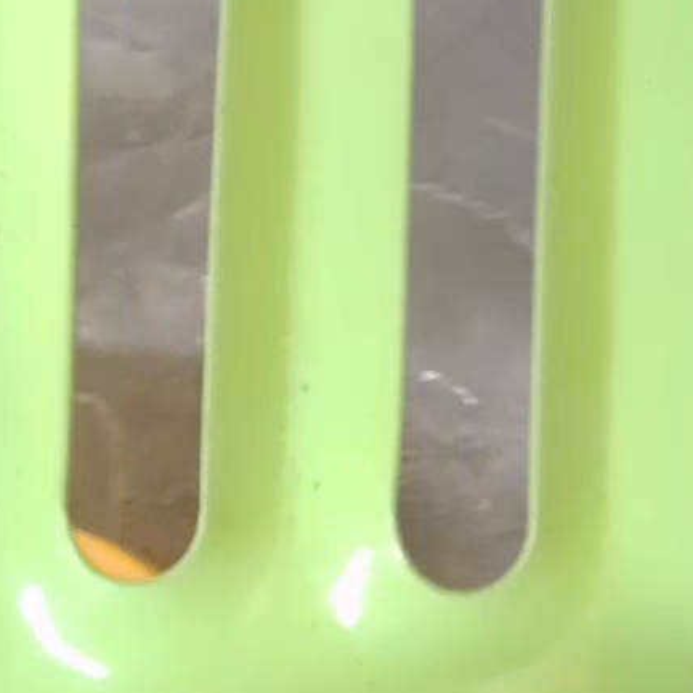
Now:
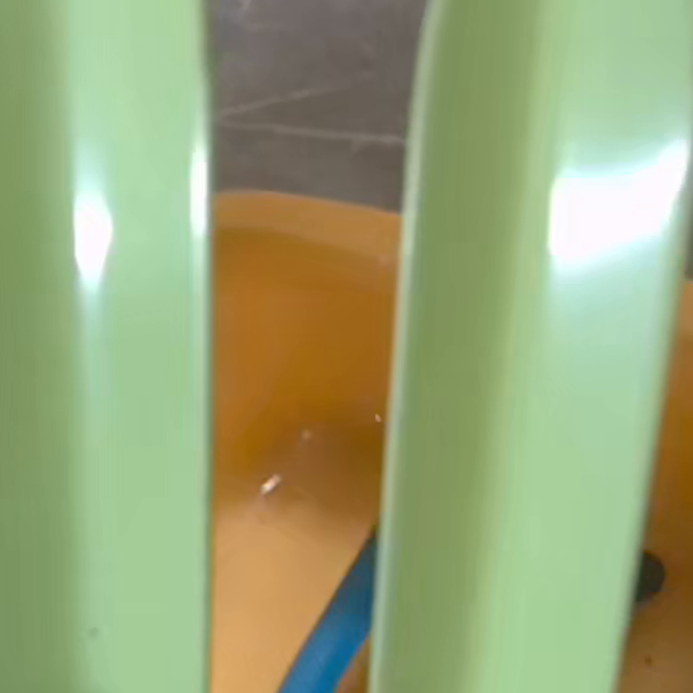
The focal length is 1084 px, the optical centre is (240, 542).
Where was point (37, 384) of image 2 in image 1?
moved
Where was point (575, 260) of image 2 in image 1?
moved
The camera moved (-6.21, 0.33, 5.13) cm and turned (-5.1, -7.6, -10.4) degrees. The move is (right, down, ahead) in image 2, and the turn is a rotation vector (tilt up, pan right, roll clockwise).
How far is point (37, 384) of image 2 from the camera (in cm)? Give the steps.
Match in image 1: it moved, so can't triangulate
Depth ≈ 7.1 cm
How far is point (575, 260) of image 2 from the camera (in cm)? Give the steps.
Match in image 1: it moved, so can't triangulate
Depth ≈ 7.2 cm
